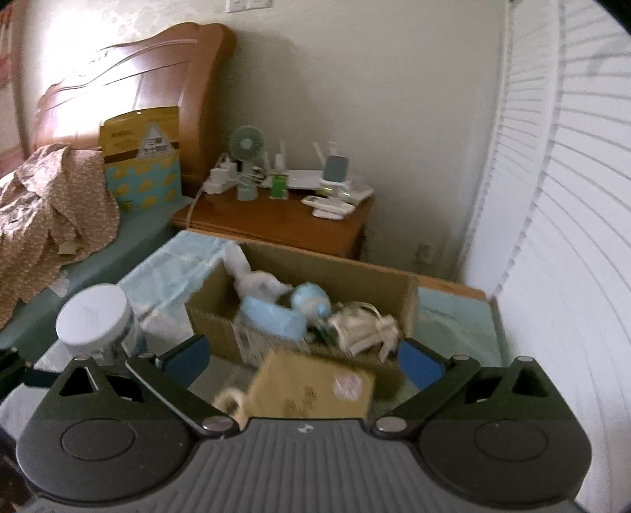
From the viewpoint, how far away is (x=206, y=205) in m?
0.770

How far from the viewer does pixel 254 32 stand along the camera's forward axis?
72.0 centimetres

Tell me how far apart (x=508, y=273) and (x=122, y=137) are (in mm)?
973

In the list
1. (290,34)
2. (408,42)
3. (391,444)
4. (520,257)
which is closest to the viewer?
(391,444)

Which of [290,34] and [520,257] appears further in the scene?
[290,34]

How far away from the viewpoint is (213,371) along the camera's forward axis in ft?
0.957

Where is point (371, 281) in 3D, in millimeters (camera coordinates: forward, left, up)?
(348, -74, -13)

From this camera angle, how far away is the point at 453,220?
2.855ft

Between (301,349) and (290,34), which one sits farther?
(290,34)

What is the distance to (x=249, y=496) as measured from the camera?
3.5 cm

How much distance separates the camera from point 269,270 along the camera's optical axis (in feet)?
1.253

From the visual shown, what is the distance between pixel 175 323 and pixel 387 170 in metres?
0.767

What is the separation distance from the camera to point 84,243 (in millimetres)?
616

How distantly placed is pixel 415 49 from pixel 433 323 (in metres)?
0.770

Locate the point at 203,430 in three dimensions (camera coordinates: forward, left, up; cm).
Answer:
(5.2, 2.2, -3.3)

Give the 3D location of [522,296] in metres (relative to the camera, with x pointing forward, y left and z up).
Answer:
(0.330, -0.296, -0.035)

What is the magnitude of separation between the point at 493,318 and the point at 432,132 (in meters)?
0.598

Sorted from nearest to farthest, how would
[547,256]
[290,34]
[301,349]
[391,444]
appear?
[391,444], [301,349], [547,256], [290,34]

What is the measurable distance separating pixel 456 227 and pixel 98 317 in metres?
0.958

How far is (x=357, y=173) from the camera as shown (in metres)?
0.900

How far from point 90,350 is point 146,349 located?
84mm

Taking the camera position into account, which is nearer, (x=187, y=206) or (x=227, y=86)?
(x=187, y=206)

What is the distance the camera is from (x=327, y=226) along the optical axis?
702 mm
